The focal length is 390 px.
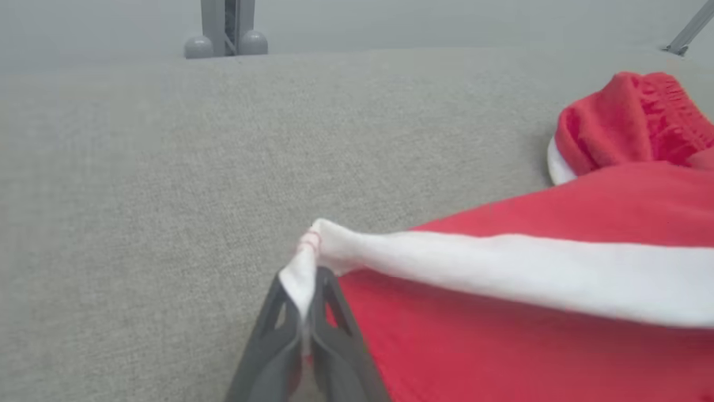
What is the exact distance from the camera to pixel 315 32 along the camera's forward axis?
23.85 inches

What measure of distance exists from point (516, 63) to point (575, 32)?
573 millimetres

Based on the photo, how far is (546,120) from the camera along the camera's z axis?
309mm

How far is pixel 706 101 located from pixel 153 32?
2.134 ft

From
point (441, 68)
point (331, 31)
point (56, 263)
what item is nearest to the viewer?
point (56, 263)

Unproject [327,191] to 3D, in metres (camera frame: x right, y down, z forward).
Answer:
(-0.015, -0.005, 0.200)

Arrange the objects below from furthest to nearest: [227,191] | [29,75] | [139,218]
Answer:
[29,75]
[227,191]
[139,218]

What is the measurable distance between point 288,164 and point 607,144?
0.169 metres

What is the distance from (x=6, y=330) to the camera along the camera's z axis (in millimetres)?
116

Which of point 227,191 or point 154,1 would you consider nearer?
point 227,191

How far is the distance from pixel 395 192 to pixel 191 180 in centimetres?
10.5

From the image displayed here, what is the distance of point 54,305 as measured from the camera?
12.7 cm

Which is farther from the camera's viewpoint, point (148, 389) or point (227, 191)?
point (227, 191)

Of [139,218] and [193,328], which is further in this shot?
[139,218]

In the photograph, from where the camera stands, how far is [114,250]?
0.485 feet

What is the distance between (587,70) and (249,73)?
1.051 ft

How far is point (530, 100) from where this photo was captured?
1.077ft

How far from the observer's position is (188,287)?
0.475 feet

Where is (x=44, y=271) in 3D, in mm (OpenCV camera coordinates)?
(-122, 26, 134)

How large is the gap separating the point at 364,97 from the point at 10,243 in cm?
21.7

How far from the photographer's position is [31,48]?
1.422ft

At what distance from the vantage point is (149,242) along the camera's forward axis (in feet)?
0.508

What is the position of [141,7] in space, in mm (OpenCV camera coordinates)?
(-261, -235, 464)
